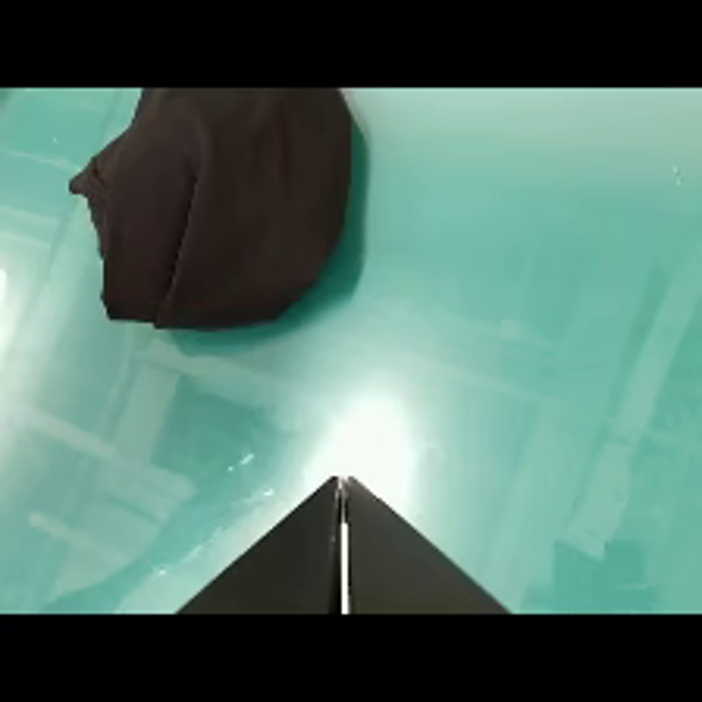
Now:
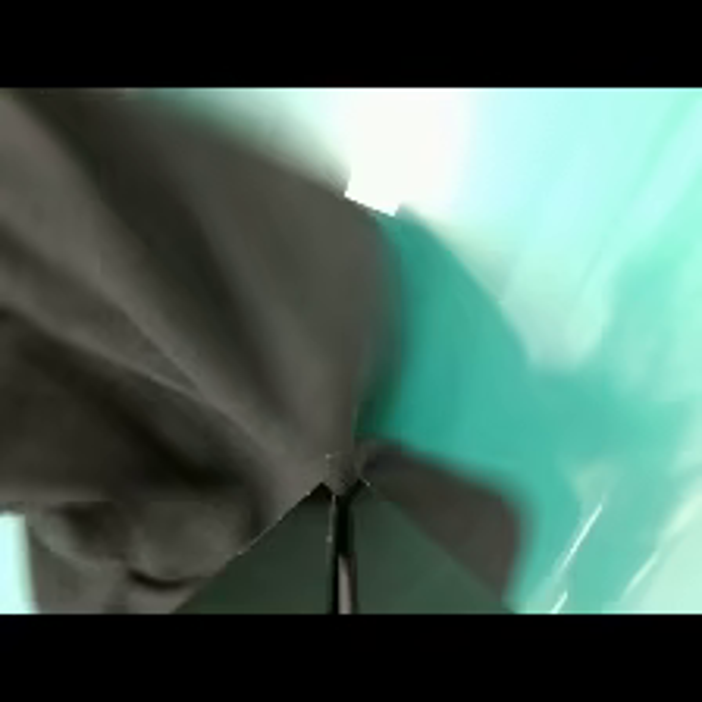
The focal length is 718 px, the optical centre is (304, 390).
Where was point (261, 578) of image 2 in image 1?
on the gripper
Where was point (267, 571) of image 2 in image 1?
on the gripper
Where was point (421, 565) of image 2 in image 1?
on the gripper
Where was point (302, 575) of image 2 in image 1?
on the gripper
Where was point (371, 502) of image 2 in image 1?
on the gripper
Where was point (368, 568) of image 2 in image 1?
on the gripper
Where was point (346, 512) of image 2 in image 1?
on the gripper
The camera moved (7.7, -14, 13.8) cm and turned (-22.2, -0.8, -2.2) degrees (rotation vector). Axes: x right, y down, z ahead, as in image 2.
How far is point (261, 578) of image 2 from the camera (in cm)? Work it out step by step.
In image 1: it moves with the camera, so can't triangulate
Estimated depth: about 13.8 cm
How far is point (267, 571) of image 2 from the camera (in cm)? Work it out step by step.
In image 1: it moves with the camera, so can't triangulate
Estimated depth: about 14.0 cm
